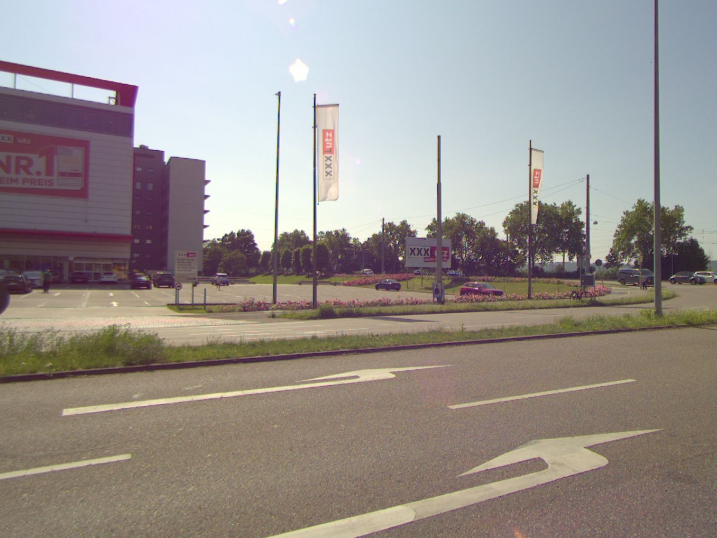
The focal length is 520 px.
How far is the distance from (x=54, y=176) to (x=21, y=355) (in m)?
78.1

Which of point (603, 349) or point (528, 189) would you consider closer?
point (603, 349)

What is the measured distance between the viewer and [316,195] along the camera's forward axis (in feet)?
93.7

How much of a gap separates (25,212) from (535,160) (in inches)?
2698

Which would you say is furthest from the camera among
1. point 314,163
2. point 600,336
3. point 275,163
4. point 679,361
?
point 275,163

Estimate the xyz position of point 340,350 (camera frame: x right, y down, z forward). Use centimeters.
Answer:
(-28, 131, 878)

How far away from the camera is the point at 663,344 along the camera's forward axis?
9.48m

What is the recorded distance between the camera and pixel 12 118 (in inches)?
2888

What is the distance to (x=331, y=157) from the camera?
2865 centimetres

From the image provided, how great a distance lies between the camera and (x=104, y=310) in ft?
83.3

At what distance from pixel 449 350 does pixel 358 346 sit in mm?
1564

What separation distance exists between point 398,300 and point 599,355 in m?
22.6

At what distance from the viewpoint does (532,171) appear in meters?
35.8

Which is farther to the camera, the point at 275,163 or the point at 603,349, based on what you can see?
the point at 275,163

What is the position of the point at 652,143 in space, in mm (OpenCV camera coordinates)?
(8361, -3419, 14064)

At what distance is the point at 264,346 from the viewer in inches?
341

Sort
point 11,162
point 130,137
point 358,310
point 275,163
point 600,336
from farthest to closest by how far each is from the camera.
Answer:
point 130,137
point 11,162
point 275,163
point 358,310
point 600,336

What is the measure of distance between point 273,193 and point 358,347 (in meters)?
26.9

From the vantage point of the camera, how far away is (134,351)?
7.77 meters

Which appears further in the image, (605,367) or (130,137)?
(130,137)

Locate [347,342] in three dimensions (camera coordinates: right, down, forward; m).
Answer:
(-0.17, 1.21, 9.05)

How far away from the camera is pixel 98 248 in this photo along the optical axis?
77508 millimetres

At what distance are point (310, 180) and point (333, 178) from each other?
51.0 inches
